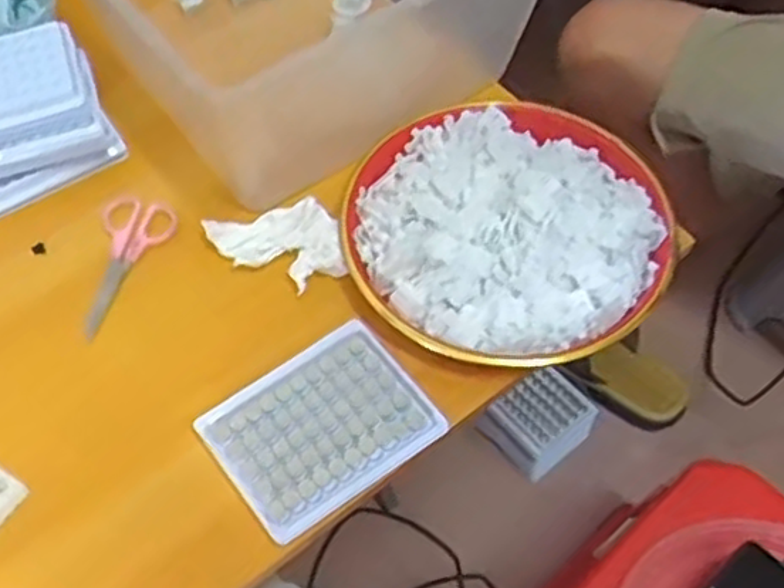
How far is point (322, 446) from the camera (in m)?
0.549
